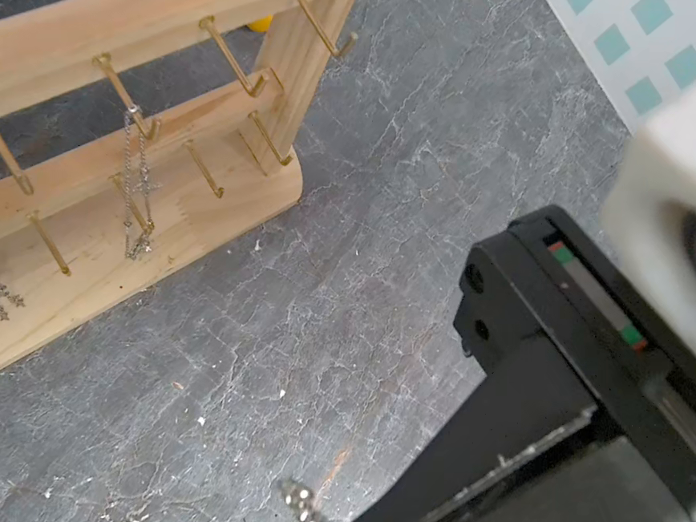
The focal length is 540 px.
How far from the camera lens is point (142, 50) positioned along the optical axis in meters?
0.194

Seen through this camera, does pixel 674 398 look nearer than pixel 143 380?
Yes

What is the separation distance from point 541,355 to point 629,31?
56.3cm

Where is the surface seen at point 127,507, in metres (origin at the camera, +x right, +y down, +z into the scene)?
(-0.127, 0.133, 0.300)

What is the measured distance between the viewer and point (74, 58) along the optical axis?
0.176m

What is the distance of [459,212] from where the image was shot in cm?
44.0

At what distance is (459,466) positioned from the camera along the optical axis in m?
0.102

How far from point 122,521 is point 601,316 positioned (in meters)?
0.290

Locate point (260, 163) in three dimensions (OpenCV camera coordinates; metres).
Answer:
(-0.060, -0.061, 0.371)

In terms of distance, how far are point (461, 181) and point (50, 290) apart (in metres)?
0.309

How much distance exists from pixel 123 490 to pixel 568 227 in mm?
285

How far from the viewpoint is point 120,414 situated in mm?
312

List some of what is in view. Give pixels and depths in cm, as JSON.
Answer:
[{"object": "jewelry display stand", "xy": [39, 74], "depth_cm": 17.3}]

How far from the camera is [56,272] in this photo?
1.021ft

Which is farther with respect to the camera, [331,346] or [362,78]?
[362,78]

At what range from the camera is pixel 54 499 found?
0.949ft

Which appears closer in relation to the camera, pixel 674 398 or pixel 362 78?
pixel 674 398

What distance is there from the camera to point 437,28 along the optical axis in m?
0.483
